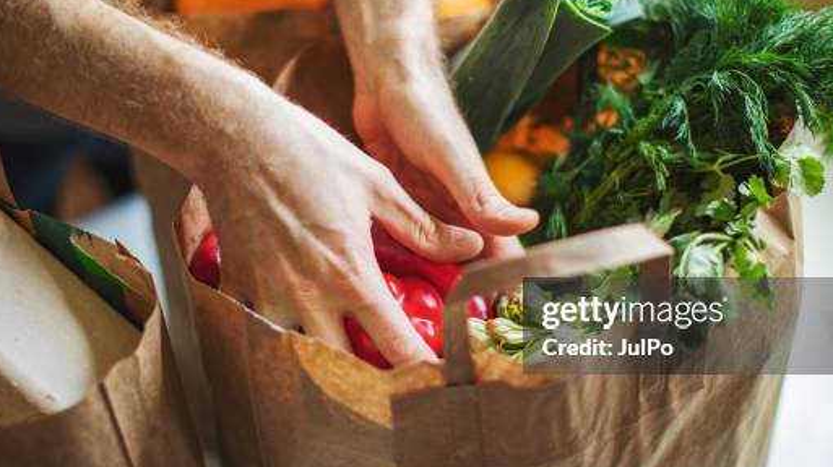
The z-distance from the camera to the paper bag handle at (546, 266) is 769 millimeters.
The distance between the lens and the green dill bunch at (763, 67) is 942 millimeters.
